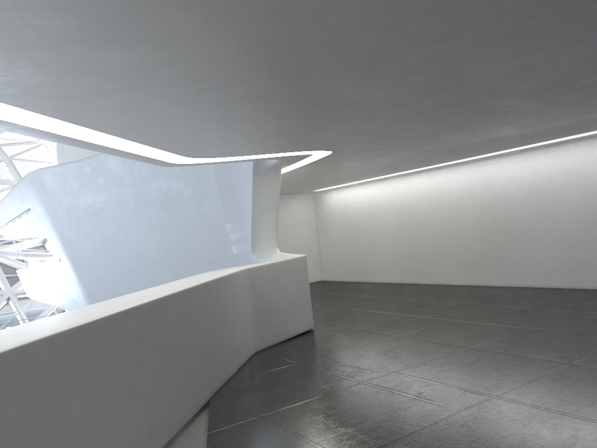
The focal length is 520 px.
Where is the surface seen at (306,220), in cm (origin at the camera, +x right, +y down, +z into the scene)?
(34, -14, 2232)

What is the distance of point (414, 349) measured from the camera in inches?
359

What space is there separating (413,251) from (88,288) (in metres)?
11.9

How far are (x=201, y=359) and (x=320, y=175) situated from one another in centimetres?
912

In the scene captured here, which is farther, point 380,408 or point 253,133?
point 253,133

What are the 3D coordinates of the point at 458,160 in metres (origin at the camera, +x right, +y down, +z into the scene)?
(4.69, -1.87, 15.14)

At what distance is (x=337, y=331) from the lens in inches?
449

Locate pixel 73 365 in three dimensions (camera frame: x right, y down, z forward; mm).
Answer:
(-1949, 1226, 4482)

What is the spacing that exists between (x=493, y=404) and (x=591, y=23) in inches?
167

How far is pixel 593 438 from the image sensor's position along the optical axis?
16.4 feet

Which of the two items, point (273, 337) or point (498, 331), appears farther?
point (273, 337)

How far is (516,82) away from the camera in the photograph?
265 inches

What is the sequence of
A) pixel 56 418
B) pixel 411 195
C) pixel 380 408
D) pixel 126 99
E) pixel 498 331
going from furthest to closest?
pixel 411 195
pixel 498 331
pixel 380 408
pixel 126 99
pixel 56 418

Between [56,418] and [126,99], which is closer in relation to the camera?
[56,418]

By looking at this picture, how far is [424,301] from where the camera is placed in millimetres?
14158

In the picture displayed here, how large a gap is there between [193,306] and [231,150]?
2.91 metres

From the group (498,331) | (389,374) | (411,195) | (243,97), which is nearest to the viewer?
(243,97)

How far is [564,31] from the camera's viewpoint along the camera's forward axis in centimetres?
497

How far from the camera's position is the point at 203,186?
1619 cm

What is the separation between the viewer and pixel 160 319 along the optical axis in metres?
6.21

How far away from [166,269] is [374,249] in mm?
7736

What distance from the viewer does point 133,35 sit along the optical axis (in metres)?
3.69

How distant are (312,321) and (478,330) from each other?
3664 mm
